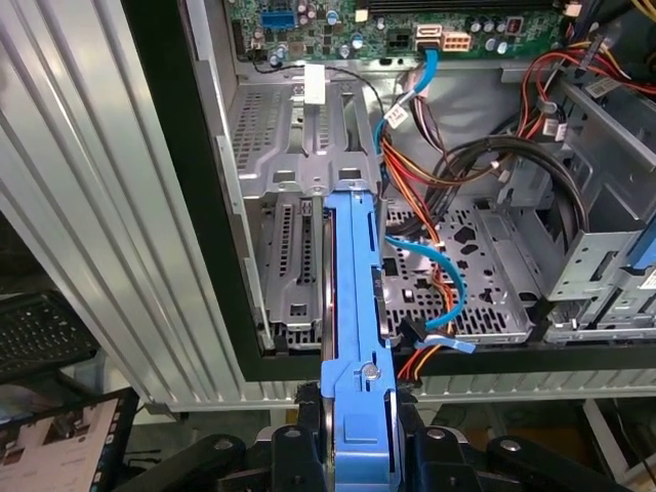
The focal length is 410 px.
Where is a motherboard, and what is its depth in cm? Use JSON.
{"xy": [274, 31], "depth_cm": 28.4}
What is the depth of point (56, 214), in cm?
42.0
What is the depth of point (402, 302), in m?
0.326
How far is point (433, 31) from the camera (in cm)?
28.3
